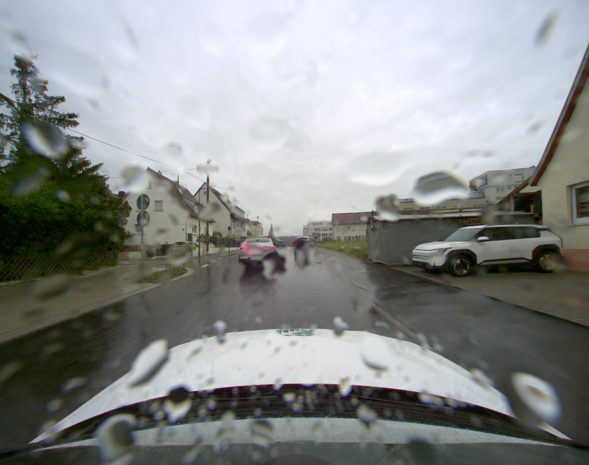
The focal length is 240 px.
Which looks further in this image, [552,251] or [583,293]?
[552,251]

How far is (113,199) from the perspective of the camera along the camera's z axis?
526 inches

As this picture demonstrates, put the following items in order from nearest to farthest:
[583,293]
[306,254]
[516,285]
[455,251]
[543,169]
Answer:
1. [583,293]
2. [516,285]
3. [455,251]
4. [543,169]
5. [306,254]

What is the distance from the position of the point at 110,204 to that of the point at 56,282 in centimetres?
401

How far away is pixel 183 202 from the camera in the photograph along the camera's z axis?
30.2 meters

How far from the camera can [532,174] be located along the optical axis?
9.59 metres

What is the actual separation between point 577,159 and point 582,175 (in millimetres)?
584

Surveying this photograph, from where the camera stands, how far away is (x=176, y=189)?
3231cm

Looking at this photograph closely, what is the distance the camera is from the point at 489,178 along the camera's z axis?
70351 mm

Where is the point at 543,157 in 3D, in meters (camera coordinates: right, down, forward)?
(9.21, -2.72, 9.07)

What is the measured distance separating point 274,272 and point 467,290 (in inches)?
299

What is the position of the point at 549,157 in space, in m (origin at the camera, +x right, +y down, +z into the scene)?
(9.38, -2.70, 9.01)

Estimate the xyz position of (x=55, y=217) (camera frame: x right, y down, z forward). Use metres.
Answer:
(-7.94, -0.49, 7.88)

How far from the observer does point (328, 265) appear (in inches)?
523

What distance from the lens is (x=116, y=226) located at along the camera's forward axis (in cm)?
1287

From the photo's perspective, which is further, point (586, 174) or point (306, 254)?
point (306, 254)

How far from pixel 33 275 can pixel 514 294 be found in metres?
13.8

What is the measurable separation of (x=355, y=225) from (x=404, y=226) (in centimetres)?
6810

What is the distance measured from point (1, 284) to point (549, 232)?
17.1m

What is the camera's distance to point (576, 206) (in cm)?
892

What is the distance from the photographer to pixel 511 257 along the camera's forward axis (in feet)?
24.7

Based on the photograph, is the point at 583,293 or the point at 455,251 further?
the point at 455,251

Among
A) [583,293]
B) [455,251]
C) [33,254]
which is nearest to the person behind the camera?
[583,293]
